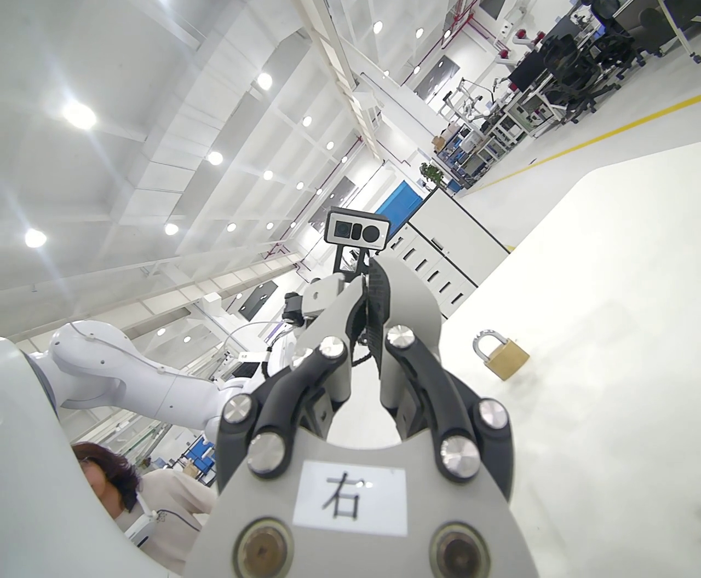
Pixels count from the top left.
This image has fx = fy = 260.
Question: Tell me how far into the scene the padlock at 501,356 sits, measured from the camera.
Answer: about 30.6 cm

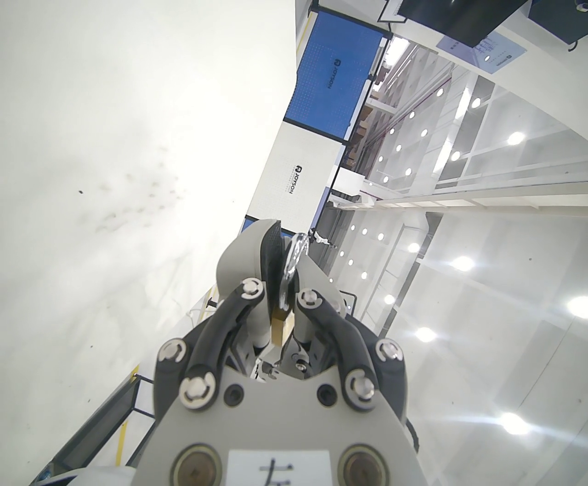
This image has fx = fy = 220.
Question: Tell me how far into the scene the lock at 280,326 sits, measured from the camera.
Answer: about 12.3 cm

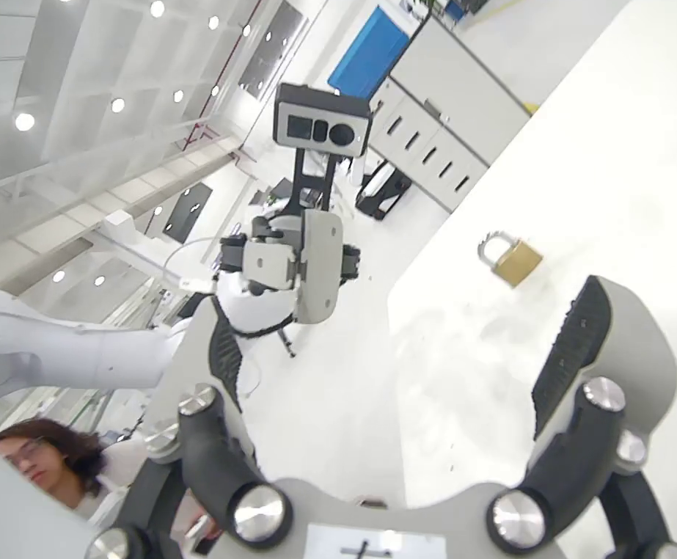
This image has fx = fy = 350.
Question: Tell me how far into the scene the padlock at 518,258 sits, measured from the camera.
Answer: about 32.8 cm

